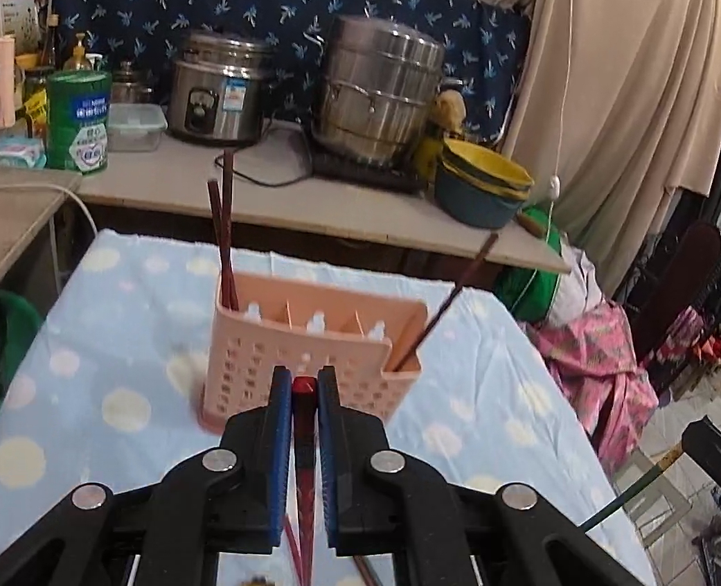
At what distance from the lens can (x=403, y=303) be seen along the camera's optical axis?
392 mm

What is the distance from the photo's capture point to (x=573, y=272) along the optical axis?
1115 mm

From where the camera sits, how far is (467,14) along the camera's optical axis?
1065mm

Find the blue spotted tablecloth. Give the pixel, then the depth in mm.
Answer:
(109, 405), 340 mm

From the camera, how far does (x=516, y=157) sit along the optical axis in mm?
1239

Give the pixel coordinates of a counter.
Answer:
(275,197)

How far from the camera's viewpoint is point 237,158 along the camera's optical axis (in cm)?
88.6

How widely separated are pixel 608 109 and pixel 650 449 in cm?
102.1

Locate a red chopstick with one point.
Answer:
(303, 443)

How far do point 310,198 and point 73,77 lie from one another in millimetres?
511

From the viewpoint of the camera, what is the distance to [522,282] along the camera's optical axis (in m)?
1.088

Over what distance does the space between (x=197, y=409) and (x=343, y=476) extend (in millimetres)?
349

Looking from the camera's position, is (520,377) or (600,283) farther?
(600,283)

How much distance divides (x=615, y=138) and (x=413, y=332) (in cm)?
123.7

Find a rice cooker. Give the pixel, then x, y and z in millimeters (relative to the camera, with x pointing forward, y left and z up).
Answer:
[216,98], at (826, 308, 426)

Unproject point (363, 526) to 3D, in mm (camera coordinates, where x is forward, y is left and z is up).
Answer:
(66, -2, -40)

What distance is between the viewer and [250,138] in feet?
3.117

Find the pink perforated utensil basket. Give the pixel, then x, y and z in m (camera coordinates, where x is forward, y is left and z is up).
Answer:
(303, 360), at (0.325, 0.043, -0.052)

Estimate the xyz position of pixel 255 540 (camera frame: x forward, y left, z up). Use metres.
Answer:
(0.063, 0.017, -0.043)

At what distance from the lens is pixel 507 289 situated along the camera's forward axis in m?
1.115

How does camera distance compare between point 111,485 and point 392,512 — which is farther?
point 111,485

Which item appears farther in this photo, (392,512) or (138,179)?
(138,179)
